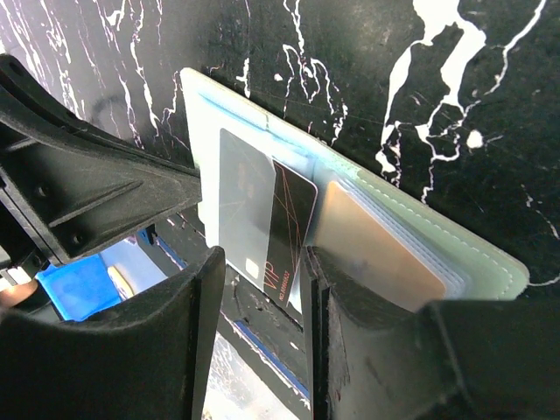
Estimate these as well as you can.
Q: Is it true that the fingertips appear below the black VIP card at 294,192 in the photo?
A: yes
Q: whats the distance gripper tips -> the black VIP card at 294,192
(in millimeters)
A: 30 mm
